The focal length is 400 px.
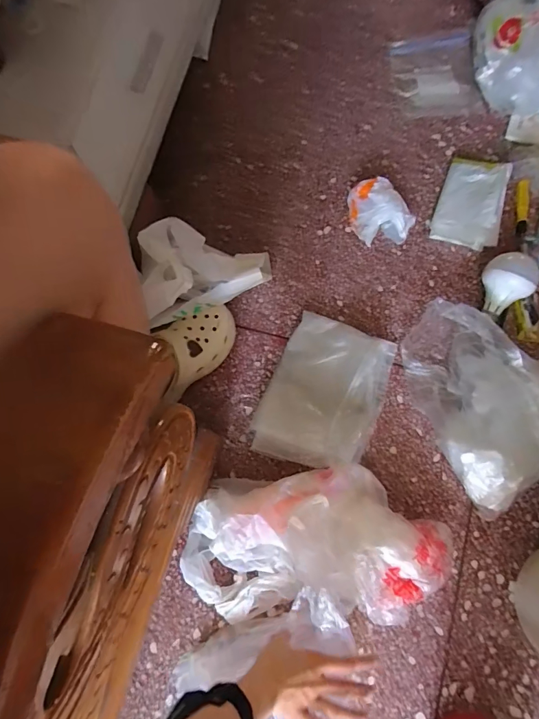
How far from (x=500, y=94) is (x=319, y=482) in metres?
0.904

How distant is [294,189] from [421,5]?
1.982ft

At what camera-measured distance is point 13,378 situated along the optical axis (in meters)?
0.258

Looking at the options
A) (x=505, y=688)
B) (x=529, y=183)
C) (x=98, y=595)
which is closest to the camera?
(x=98, y=595)

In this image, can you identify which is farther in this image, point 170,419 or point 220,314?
point 220,314

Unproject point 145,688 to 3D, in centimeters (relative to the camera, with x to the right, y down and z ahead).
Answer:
(-21.1, 56.3, 64.9)

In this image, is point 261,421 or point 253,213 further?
point 253,213

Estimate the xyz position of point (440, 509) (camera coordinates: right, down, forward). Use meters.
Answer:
(0.305, 0.268, 0.689)

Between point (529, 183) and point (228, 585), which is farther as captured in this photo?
point (529, 183)

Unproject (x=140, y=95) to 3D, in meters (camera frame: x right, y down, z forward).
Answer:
(-0.192, -0.392, 0.625)

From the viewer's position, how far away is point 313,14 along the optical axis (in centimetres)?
100.0

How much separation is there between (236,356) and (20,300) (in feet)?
1.618

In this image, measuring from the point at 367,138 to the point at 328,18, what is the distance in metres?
0.342

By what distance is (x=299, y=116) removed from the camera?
93.0 centimetres

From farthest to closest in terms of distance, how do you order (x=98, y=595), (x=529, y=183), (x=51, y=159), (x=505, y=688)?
(x=529, y=183), (x=505, y=688), (x=98, y=595), (x=51, y=159)

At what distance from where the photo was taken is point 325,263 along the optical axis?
83.5cm

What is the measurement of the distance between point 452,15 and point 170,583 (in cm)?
140.2

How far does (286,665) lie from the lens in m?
0.461

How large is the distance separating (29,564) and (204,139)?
0.926 meters

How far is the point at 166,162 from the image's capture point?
2.937 feet

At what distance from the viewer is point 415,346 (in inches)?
30.29

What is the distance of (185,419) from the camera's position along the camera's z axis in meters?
0.502

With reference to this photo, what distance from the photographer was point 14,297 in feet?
1.020
